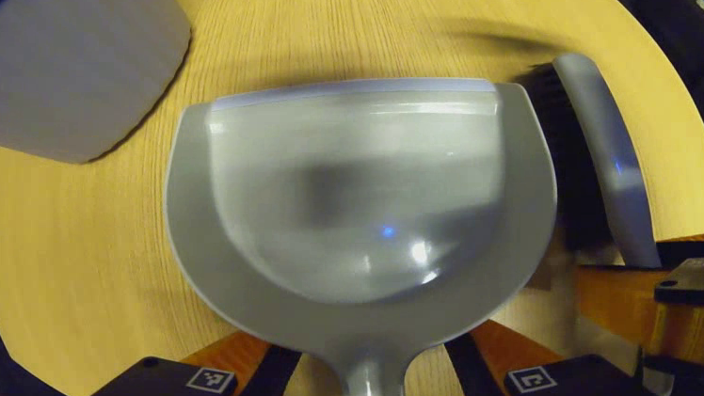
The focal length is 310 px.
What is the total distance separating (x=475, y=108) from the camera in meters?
0.147

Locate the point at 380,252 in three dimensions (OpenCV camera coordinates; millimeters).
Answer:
(14, 30, 145)

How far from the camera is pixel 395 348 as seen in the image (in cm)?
10.2

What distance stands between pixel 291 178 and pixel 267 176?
1.3 cm

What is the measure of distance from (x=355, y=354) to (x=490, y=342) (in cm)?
5.4

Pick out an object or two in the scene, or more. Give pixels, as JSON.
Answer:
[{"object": "wooden desktop", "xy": [78, 243]}]

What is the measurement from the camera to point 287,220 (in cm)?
14.8

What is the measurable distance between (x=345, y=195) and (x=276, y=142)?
0.156 feet

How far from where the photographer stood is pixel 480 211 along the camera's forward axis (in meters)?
0.145

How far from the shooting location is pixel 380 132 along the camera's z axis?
0.149 m

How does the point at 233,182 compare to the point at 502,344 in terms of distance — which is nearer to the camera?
the point at 502,344

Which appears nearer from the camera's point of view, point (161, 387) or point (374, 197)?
point (161, 387)

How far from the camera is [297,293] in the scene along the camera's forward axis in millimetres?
140

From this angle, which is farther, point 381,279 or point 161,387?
point 381,279

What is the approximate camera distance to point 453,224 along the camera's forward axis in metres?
0.145

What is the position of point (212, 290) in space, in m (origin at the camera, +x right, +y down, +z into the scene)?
(-0.061, 0.044, 0.115)

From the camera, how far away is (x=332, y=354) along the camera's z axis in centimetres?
10.2

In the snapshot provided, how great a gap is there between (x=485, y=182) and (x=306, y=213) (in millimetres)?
94
